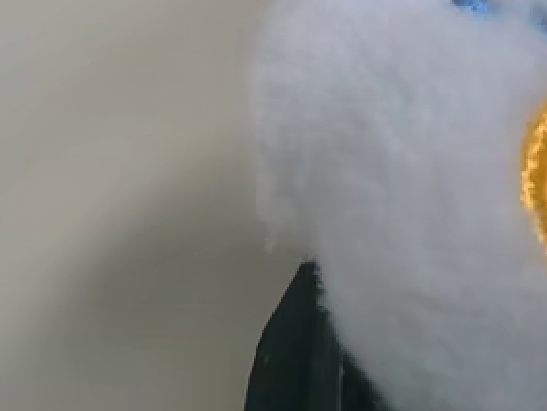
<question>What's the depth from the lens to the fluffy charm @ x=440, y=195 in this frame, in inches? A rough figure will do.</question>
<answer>The fluffy charm @ x=440, y=195 sits about 2 in away.</answer>
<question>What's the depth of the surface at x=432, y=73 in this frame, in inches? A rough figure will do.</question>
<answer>The surface at x=432, y=73 sits about 2 in away.</answer>
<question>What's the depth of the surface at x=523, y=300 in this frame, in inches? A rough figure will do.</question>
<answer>The surface at x=523, y=300 sits about 2 in away.</answer>
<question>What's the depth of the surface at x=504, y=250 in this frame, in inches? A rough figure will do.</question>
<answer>The surface at x=504, y=250 sits about 2 in away.</answer>
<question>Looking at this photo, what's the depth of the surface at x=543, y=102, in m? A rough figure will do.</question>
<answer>That's 0.06 m.</answer>
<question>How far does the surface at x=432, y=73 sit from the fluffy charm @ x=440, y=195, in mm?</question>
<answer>approx 9 mm</answer>
